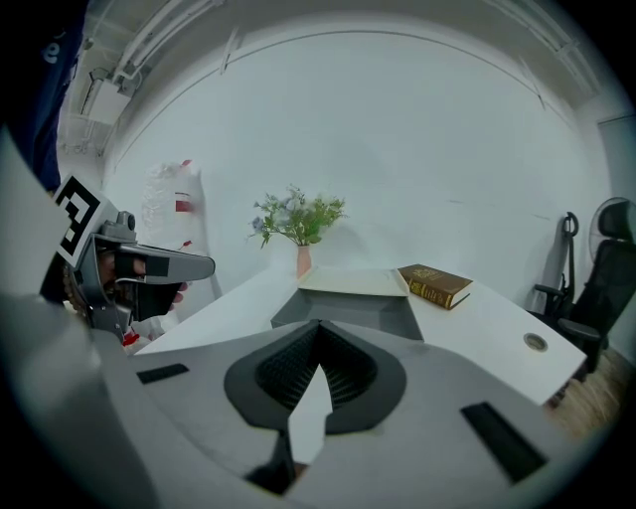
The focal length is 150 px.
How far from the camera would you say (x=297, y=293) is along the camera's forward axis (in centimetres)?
33.0

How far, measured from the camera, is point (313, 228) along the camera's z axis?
0.49m

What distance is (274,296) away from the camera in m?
0.44

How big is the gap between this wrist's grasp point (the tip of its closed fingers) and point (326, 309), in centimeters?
25.1

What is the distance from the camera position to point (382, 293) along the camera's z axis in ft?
0.95

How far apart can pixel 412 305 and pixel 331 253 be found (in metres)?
0.38

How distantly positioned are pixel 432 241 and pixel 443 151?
40.2 centimetres

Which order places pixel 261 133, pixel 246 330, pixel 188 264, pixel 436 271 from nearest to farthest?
pixel 188 264 → pixel 246 330 → pixel 436 271 → pixel 261 133

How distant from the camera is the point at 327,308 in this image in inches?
13.57

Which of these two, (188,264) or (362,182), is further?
(362,182)

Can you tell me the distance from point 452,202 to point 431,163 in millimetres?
188

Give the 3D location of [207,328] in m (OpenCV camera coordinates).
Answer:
(-0.254, 0.175, 0.270)

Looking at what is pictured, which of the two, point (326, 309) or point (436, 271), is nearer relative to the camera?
point (326, 309)

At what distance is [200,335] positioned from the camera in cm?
24.5

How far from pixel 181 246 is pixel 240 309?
2.131 feet

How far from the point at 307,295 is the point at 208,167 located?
919mm

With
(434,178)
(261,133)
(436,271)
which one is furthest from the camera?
(261,133)

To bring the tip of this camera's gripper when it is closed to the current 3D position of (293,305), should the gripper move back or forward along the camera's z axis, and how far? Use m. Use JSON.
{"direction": "forward", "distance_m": 0.202}

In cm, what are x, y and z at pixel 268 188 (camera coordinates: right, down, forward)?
(-23.7, -29.1, 64.7)

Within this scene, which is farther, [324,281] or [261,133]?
[261,133]

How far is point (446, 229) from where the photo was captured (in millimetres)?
532

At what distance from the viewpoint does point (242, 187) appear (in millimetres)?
670

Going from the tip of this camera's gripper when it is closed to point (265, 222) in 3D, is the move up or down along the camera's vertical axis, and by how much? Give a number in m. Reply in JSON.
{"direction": "up", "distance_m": 0.142}

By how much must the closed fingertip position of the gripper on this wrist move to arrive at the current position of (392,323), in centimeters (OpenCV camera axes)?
(15.9, 9.9, 17.3)

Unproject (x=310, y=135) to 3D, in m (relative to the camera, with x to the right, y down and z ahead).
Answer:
(-0.041, -0.508, 0.565)

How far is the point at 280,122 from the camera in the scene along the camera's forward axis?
571 mm

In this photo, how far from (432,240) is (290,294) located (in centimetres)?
61.0
